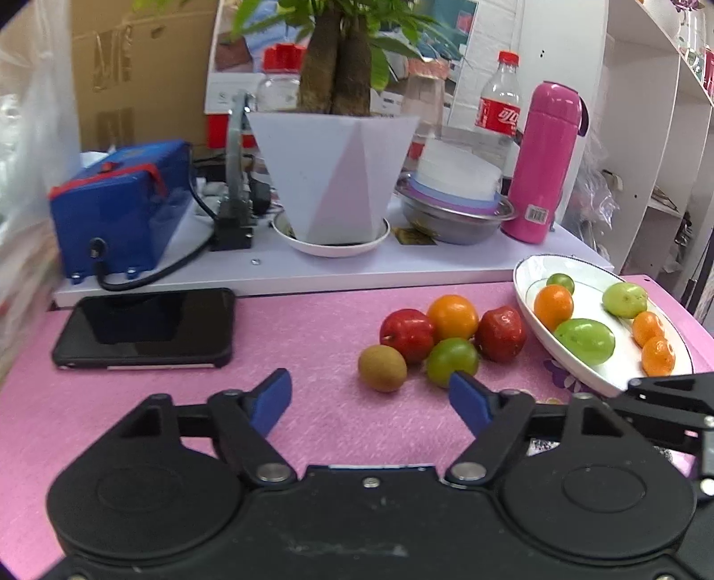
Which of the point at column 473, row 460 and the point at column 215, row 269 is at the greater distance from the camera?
the point at column 215, row 269
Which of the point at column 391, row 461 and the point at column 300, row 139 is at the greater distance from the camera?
the point at column 300, row 139
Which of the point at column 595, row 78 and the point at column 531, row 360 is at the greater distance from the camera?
the point at column 595, row 78
